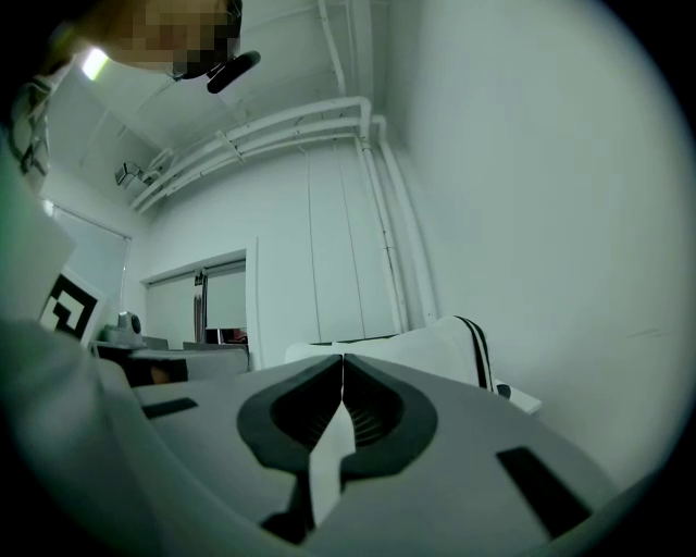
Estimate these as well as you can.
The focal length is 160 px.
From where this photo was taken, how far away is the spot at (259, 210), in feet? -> around 4.3 feet
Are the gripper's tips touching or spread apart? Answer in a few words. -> Touching at the tips.
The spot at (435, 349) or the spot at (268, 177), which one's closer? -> the spot at (435, 349)
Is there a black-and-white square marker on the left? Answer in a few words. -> Yes, on the left.
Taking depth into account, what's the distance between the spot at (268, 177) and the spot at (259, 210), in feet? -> around 1.3 feet
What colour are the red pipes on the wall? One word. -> They're white.
